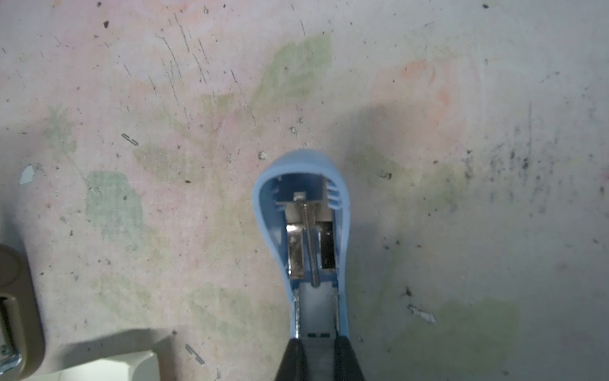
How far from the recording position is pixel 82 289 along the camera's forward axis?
5.61 inches

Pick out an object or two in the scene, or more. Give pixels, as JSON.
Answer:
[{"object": "opened blue stapler", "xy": [300, 161]}]

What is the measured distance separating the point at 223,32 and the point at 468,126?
5.25 inches

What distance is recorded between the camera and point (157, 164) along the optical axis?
145 mm

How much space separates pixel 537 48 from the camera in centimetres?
11.3

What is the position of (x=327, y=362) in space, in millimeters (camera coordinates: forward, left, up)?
(77, -7, -49)

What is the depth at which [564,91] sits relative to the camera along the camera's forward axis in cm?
10.8

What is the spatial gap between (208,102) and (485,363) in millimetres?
170

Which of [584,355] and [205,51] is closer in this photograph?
[584,355]

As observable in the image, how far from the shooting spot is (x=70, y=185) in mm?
155

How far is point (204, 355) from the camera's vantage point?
12.3 cm

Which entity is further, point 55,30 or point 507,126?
point 55,30

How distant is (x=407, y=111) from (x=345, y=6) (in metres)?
0.061

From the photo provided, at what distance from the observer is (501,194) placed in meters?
0.107

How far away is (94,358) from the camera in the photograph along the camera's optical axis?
135 mm

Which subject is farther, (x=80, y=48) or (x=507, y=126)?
(x=80, y=48)

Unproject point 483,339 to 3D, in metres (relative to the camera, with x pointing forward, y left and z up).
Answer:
(0.100, -0.072, -0.056)

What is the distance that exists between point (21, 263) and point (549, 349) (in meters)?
0.257
